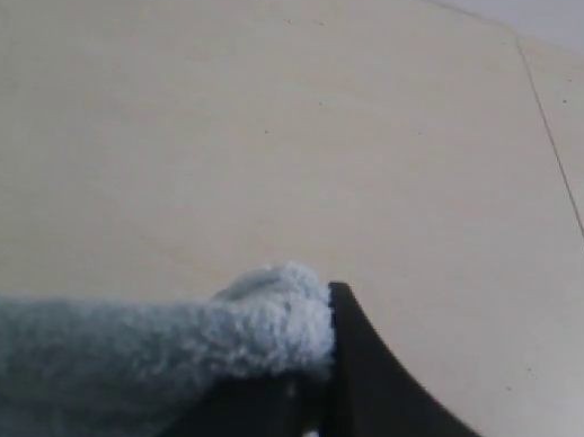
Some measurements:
**Question:** Estimate the camera's range to the tabletop at <240, 99>. Give it in centimetres.
**Answer:** From the lens, the tabletop at <240, 99> is about 32 cm away.

**Question:** For this image, determine the depth of the spot at pixel <32, 189>. Give it in centimetres.
**Answer:** The spot at pixel <32, 189> lies at roughly 25 cm from the camera.

**Question:** Report the depth value at the spot at pixel <330, 304>. Give it in centimetres.
**Answer:** The camera's distance to the spot at pixel <330, 304> comes out to 11 cm.

**Question:** What's the 3D distance the tabletop at <240, 99> to the spot at pixel <330, 304> (centimetres)?
**Answer:** In the real scene, the tabletop at <240, 99> and the spot at pixel <330, 304> are separated by 23 cm, point to point.

**Question:** Depth comparison between the spot at pixel <390, 330> and the spot at pixel <386, 35>: which is farther?
**Answer:** Given the spot at pixel <390, 330> and the spot at pixel <386, 35>, the farther one from the lens is the spot at pixel <386, 35>.

**Question:** Range to the spot at pixel <251, 422> (centimetres)?
**Answer:** In camera coordinates, the spot at pixel <251, 422> has a depth of 7 cm.

**Question:** Please report the distance between the lens and the spot at pixel <212, 90>. Give it in centimetres.
**Answer:** Along the camera's viewing axis, the spot at pixel <212, 90> is 31 cm out.

